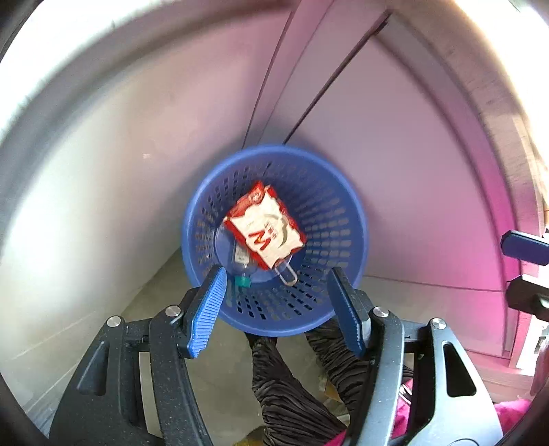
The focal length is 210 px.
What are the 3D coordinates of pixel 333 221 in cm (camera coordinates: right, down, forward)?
(9.9, 0.6, 35.2)

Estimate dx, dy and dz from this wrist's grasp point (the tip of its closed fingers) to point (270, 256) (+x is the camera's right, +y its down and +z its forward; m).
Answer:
(-0.008, 0.037, 0.251)

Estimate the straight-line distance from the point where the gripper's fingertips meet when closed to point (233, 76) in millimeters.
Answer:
154

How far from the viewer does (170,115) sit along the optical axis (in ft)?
0.404

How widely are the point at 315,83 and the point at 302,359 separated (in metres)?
0.962

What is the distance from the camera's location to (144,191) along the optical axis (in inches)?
7.04

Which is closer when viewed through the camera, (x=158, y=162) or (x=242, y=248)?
(x=158, y=162)

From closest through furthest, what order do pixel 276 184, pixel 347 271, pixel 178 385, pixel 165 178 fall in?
1. pixel 178 385
2. pixel 165 178
3. pixel 347 271
4. pixel 276 184

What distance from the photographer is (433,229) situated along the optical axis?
227 mm

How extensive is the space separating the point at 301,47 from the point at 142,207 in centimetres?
24.3

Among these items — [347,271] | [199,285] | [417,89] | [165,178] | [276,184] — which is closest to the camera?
[417,89]

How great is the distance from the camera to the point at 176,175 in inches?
8.58

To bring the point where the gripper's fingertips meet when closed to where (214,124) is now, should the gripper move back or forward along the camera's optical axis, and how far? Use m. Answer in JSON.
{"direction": "forward", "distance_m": 0.065}

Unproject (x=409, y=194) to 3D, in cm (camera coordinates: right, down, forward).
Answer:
(16.9, -2.9, 22.8)

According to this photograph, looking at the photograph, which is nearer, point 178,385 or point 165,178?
point 178,385

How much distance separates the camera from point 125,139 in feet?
0.333

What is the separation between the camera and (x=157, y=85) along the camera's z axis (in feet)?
0.288

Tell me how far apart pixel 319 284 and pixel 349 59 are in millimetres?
324

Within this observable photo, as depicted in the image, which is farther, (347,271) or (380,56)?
(347,271)

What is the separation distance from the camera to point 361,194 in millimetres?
305

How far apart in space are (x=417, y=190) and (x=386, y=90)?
0.406 feet

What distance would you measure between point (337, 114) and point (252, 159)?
0.128 metres

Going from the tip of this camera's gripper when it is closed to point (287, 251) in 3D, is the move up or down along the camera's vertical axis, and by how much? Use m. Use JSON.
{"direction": "down", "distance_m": 0.028}

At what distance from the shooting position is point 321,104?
0.232 m

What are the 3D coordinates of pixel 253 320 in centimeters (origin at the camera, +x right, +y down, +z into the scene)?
(-2.9, 13.7, 25.6)

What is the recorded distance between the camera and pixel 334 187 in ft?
1.023

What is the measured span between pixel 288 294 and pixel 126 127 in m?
0.338
